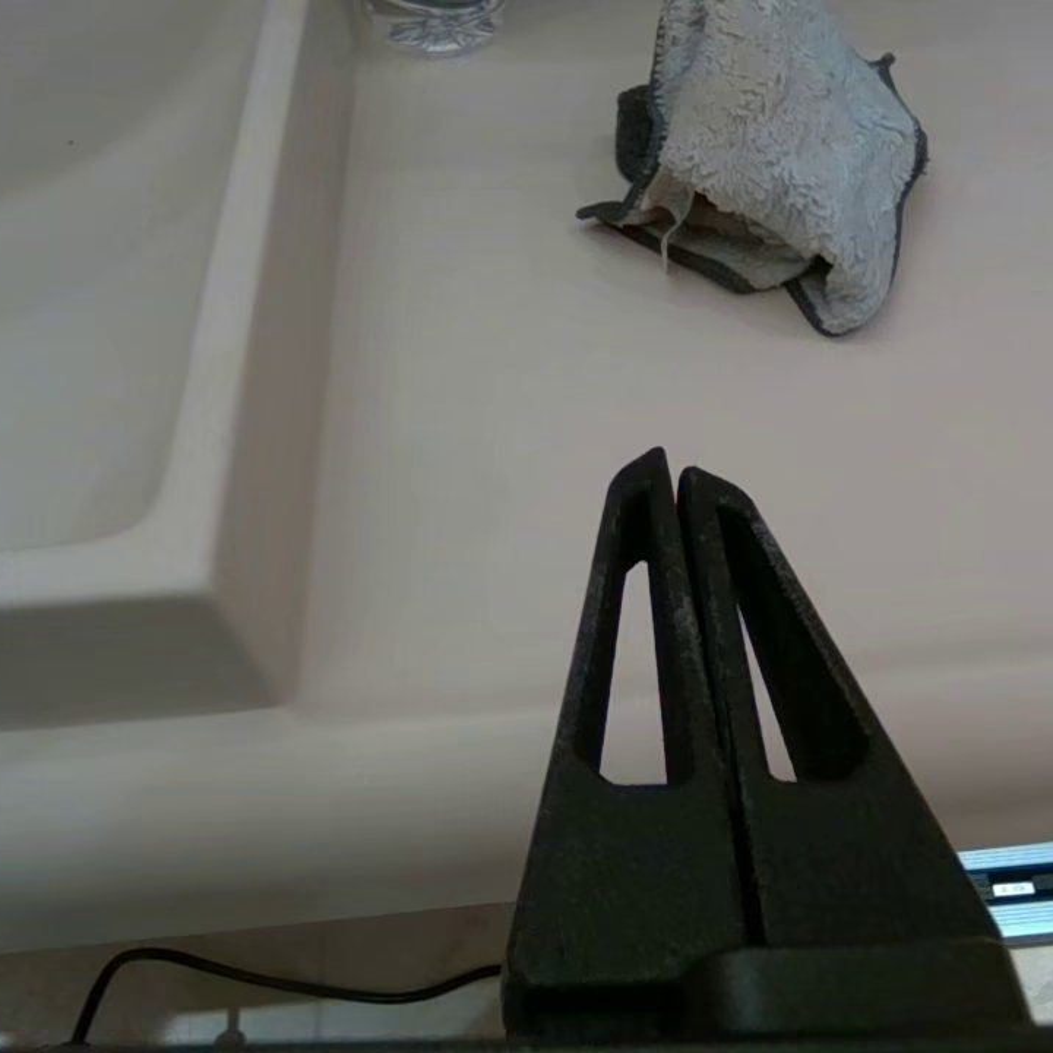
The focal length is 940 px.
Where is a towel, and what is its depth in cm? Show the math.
Pixel: (772, 145)
Opposite edges: (643, 83), (904, 206)
Apparent size = √((904 - 643)² + (206 - 83)²) = 289 px
Real size ≈ 9.5 cm
Distance from the camera = focal length × real size / apparent size = 940 × 9.5 / 289 = 30.9 cm
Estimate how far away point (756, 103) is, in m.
0.29
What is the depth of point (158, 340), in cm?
33.6
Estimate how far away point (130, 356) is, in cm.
33.5
